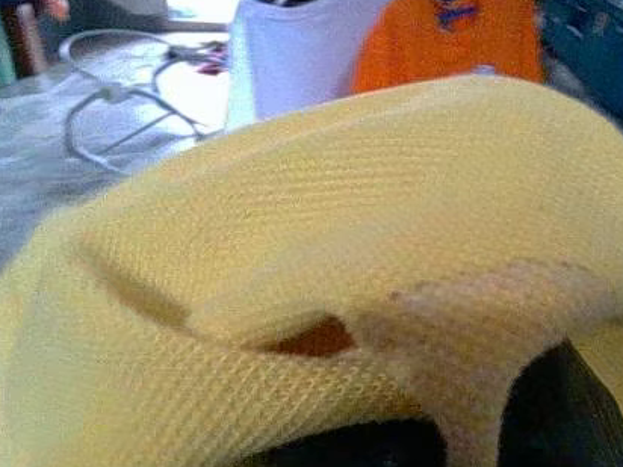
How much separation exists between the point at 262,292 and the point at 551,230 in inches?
1.13

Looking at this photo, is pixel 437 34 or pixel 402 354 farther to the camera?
pixel 437 34

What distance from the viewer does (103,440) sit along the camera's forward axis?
0.064 m

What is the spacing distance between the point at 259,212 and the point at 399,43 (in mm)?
779

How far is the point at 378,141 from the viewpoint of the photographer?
0.068 m

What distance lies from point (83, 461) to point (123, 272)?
0.020 m

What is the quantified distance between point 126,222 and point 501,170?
1.72 inches

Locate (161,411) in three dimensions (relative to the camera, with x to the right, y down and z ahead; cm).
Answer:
(-1.4, 1.7, 6.1)

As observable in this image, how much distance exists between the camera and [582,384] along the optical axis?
0.203 ft

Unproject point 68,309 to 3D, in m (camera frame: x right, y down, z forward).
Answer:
(-0.027, 0.009, 0.072)

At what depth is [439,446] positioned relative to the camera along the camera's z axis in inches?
2.34

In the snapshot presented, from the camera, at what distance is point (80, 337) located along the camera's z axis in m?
0.070

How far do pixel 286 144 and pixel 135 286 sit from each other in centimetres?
2.4

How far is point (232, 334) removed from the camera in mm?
62

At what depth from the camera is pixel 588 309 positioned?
0.056 m

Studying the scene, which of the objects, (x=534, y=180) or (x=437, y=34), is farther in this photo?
(x=437, y=34)

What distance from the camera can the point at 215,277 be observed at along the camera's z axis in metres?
0.068

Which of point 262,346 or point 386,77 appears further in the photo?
point 386,77

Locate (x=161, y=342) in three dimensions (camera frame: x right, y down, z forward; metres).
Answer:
(-0.015, 0.011, 0.063)

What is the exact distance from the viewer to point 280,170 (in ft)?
0.233

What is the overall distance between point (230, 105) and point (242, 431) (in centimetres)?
77.4
